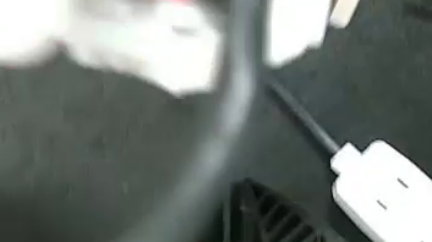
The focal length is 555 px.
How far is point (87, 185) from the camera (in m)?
0.223
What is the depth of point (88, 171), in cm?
22.4
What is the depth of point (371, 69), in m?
0.241
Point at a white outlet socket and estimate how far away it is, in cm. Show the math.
Location: (405, 210)
Opposite edges: (366, 236), (424, 174)
Size in pixels = sqrt((424 - 366)^2 + (236 - 174)^2) = 85 px
Real size ≈ 3.3 cm
Depth = focal length * real size / size in pixels = 555 * 3.3 / 85 = 21.5 cm
